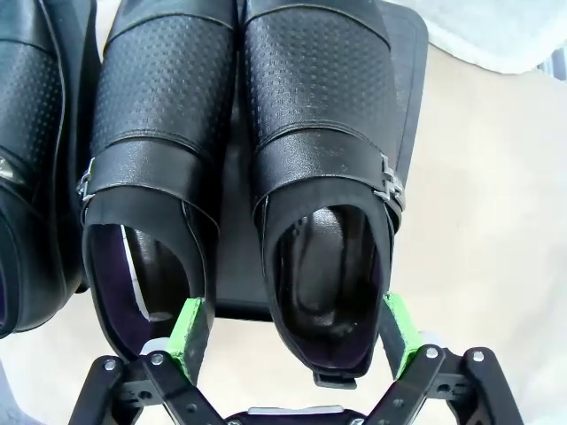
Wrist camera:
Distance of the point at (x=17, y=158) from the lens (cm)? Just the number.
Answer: 14.6
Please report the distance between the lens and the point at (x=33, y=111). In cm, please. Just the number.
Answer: 15.5
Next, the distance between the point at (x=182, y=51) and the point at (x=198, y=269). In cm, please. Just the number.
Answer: 10.9
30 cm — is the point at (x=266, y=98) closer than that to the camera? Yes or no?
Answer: Yes.
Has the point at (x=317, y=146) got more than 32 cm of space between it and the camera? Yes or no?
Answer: No.
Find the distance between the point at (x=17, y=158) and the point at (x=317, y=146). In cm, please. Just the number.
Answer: 18.0
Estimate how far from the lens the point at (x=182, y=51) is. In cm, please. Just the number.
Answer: 14.3
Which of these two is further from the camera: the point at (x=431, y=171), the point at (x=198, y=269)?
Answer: point at (x=431, y=171)
